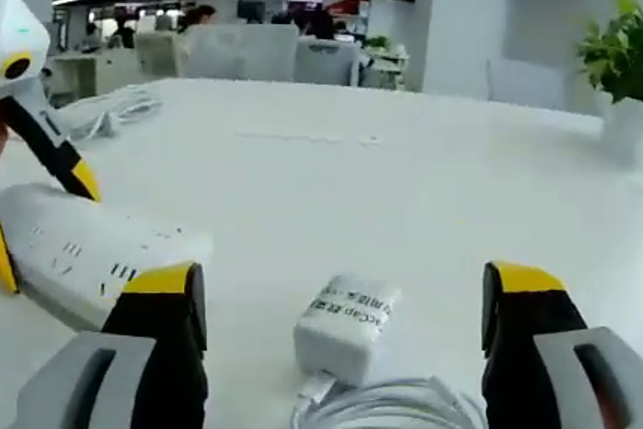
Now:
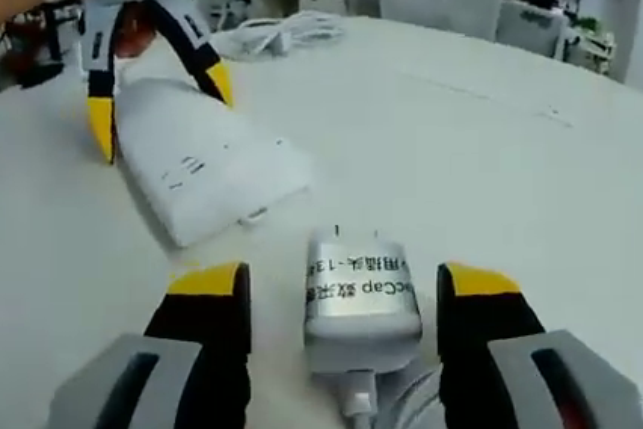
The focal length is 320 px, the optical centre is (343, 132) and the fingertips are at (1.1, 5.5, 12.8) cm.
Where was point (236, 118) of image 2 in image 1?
[119, 214]
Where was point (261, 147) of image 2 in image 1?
[170, 242]
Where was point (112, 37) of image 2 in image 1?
out of view
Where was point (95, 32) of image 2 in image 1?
out of view
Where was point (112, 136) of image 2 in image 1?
[10, 263]
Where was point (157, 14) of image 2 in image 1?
[14, 112]
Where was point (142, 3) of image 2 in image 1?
[0, 102]
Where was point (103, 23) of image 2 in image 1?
out of view
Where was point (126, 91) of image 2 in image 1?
out of view
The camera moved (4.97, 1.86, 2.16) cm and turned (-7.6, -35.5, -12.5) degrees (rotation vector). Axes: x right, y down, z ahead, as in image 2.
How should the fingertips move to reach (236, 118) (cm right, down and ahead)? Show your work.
In image 1: (119, 214)
Lens distortion: too large to triangulate
Estimated depth ≈ 21.0 cm
Right of the camera ≈ -7.3 cm
Down from the camera ≈ -0.9 cm
Offset = (right, down, depth) - fingertips = (-7.3, -0.9, 21.0) - (1.1, 5.5, 12.8) = (-8.4, -6.4, 8.2) cm
Would the fingertips close on that exact spot? no
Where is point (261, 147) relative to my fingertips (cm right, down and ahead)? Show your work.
In image 1: (170, 242)
Lens distortion: too large to triangulate
Estimated depth ≈ 17.6 cm
Right of the camera = (x - centre x) * depth / focal length = (261 - 343) * 17.6 / 320 = -4.5 cm
Down from the camera = (y - centre y) * depth / focal length = (147 - 132) * 17.6 / 320 = 0.8 cm
Offset = (right, down, depth) - fingertips = (-4.5, 0.8, 17.6) - (1.1, 5.5, 12.8) = (-5.6, -4.7, 4.8) cm
Would the fingertips close on that exact spot? no
